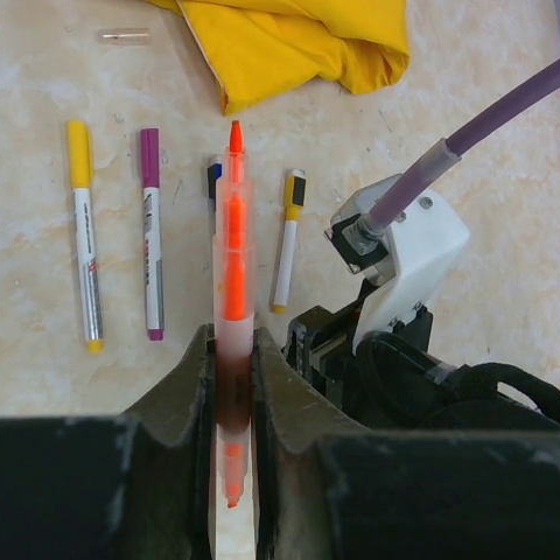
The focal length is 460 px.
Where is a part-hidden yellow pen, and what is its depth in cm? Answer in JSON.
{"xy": [79, 137], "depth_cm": 27.6}
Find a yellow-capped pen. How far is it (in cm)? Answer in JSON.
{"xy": [294, 191], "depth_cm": 35.1}
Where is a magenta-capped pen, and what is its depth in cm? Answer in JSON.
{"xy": [149, 134], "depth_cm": 29.7}
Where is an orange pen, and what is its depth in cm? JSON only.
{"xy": [232, 239], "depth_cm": 9.7}
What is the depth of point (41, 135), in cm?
27.5
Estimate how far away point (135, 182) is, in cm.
30.2
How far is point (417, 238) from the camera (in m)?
0.193
